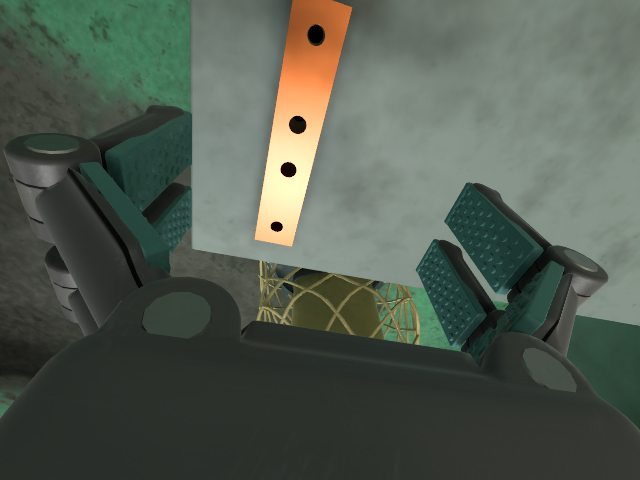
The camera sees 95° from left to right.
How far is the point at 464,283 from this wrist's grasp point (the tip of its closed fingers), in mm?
65

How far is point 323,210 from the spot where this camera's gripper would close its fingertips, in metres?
0.12

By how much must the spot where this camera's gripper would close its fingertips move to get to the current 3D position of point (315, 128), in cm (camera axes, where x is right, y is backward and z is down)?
(-0.4, -5.6, -5.4)

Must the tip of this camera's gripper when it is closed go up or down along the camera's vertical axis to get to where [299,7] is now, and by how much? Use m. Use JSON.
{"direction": "up", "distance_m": 0.102}

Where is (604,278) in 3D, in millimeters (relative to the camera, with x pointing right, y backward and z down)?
(77, -80, 10)

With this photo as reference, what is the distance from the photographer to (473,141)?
221 mm

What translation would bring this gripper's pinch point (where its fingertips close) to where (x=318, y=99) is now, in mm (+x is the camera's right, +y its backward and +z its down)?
(-2, -46, -68)

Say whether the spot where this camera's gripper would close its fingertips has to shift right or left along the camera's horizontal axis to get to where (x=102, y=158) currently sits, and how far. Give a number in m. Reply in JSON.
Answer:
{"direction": "left", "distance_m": 0.056}

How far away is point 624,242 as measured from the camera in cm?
27.9

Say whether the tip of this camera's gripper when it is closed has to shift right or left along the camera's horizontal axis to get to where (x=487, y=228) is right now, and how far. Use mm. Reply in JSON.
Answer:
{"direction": "right", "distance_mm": 59}

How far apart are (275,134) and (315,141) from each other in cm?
2.5

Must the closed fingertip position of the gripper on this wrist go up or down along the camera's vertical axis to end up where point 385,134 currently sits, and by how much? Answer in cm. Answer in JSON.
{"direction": "up", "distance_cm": 6.2}

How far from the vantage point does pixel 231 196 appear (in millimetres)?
243

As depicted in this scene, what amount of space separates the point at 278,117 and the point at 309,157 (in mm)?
31

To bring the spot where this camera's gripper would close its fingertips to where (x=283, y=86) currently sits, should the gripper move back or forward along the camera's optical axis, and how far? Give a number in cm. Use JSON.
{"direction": "forward", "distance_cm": 4.2}

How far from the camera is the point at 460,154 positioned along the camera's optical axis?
0.742 ft

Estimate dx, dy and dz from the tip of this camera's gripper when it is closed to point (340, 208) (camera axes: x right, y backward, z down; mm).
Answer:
(16, -123, -12)

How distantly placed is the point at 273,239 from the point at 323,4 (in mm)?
150

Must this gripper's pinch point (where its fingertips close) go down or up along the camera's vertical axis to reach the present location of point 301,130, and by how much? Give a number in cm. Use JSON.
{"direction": "up", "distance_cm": 5.6}

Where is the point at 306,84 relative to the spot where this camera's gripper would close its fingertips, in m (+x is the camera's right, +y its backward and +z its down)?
(-0.009, -0.041, -0.074)
